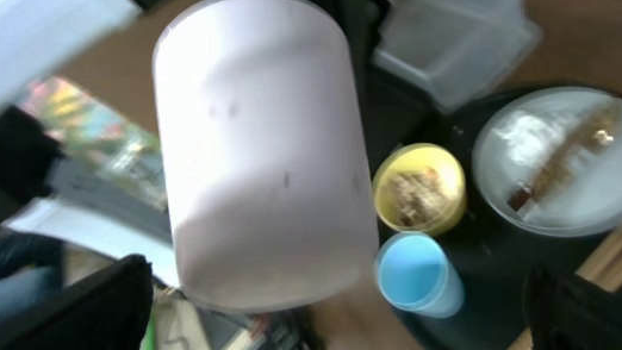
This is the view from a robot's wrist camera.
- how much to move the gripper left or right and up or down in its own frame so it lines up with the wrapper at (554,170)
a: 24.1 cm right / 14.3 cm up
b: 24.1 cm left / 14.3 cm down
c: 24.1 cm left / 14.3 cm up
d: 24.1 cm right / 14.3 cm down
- d: 24.1 cm right / 14.3 cm down
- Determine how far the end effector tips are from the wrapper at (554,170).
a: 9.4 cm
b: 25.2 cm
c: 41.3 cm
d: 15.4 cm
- c: 41.3 cm
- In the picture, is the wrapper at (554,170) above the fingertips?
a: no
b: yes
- b: yes
